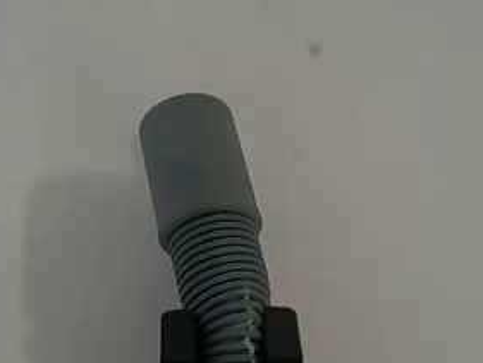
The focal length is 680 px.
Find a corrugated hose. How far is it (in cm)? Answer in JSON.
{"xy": [232, 283], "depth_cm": 17.3}
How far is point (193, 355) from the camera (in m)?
0.162
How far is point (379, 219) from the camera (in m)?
0.204
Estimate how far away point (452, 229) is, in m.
0.204
